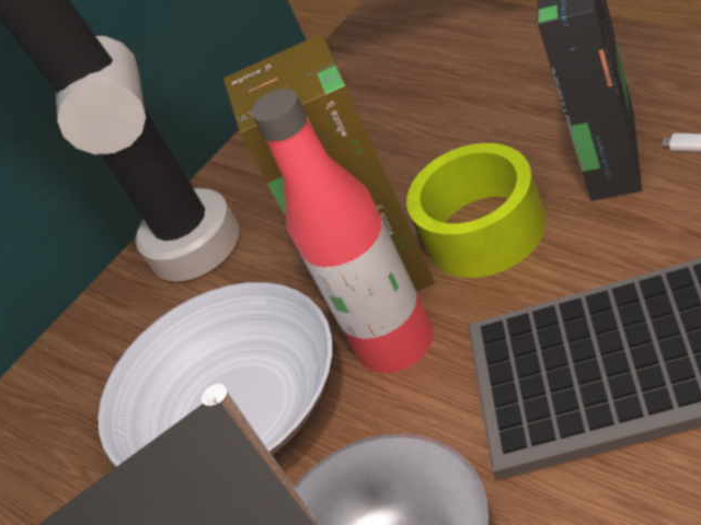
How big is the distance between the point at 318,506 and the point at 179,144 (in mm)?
650

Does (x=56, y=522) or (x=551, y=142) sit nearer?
(x=56, y=522)

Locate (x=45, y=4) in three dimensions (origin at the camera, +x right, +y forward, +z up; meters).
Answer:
(-0.215, 0.866, 0.182)

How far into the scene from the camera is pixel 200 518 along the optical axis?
1.247 feet

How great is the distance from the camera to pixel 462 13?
1.162 metres

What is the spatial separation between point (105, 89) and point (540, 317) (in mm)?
358

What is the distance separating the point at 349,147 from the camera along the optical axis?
2.712 feet

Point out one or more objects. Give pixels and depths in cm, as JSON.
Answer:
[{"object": "bottle", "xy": [344, 242], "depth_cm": 79.0}, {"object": "keyboard", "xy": [668, 350], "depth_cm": 78.4}]

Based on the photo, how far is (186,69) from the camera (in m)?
1.320

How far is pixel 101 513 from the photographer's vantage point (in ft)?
1.300

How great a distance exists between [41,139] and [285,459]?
50.7cm

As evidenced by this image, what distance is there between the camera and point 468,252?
2.937ft

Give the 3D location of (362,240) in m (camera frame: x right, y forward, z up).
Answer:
(0.008, 0.796, 0.015)

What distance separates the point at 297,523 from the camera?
36.6cm

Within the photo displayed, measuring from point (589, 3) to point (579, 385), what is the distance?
0.255 meters

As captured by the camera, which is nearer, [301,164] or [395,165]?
[301,164]

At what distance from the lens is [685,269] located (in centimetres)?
82.5
